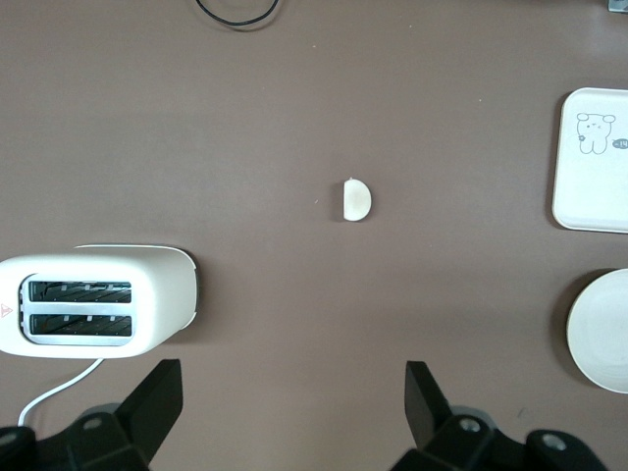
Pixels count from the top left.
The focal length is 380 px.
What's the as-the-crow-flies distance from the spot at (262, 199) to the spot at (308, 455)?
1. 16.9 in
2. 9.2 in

1. 16.9 in

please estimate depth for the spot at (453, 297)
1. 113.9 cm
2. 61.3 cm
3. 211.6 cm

2. 61.3 cm

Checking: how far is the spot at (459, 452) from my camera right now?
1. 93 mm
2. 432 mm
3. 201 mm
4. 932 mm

1. 93 mm

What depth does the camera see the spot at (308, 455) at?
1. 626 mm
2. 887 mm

1. 626 mm

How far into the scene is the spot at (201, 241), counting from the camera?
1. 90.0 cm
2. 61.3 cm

2. 61.3 cm

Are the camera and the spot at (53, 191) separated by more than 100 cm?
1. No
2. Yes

1. No

